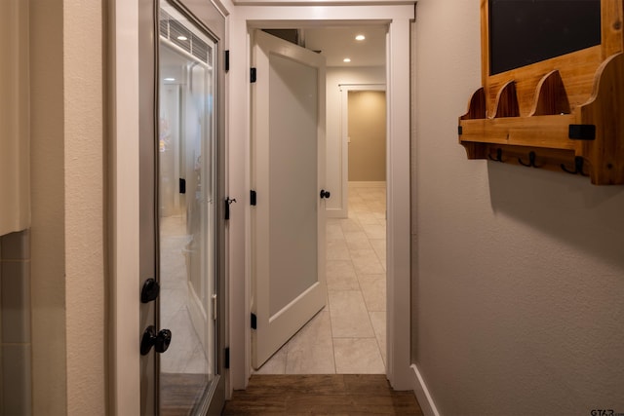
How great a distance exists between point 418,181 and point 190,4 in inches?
57.1

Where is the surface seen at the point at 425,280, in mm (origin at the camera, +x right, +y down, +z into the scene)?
(614, 390, 2238)

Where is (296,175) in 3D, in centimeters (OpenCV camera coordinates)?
(-11, -23, 298)

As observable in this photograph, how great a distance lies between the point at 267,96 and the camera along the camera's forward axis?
8.40 feet

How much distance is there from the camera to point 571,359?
0.95m

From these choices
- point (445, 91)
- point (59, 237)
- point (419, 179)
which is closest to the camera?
point (59, 237)

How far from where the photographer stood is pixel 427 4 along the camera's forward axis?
206 cm

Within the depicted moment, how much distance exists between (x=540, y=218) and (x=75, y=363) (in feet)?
3.74

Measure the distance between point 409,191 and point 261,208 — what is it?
35.1 inches

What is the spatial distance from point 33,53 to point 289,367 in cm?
232

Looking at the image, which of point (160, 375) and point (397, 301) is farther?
point (397, 301)

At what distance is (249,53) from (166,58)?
41.7 inches

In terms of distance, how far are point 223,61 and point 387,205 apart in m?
1.20

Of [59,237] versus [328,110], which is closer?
[59,237]

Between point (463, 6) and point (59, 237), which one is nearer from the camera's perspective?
point (59, 237)

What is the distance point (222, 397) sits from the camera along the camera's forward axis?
7.25 ft

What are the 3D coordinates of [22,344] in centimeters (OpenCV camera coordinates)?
(-59, 28, 84)

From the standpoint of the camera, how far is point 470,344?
5.22 ft

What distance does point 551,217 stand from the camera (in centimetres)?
101

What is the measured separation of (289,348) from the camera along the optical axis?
9.59 feet

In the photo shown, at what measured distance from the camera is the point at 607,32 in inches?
28.7

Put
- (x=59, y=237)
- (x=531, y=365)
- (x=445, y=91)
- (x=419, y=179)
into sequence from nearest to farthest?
(x=59, y=237) → (x=531, y=365) → (x=445, y=91) → (x=419, y=179)

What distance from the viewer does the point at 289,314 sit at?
2.98 m
